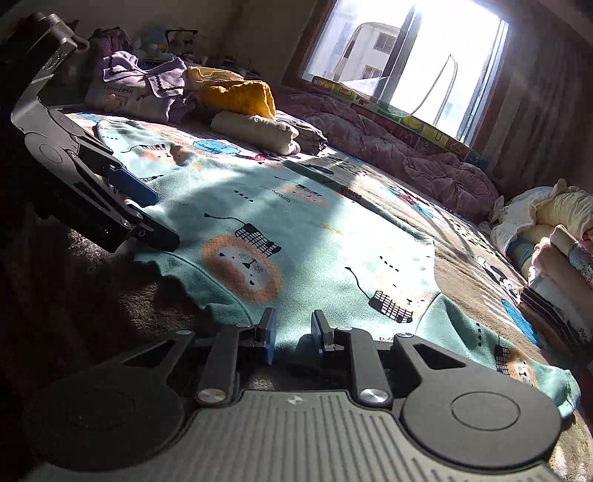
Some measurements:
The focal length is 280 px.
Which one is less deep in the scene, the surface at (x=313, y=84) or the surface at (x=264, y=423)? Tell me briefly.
Looks like the surface at (x=264, y=423).
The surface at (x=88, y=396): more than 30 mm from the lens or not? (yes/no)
Yes
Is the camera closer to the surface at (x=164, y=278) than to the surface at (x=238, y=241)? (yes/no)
Yes
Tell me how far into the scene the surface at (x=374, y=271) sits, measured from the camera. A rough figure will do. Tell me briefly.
253 mm from the camera.
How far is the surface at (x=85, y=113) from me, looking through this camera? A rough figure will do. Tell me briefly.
Estimated at 392 mm.
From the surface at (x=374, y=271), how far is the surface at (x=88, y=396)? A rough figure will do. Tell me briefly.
About 244 mm.
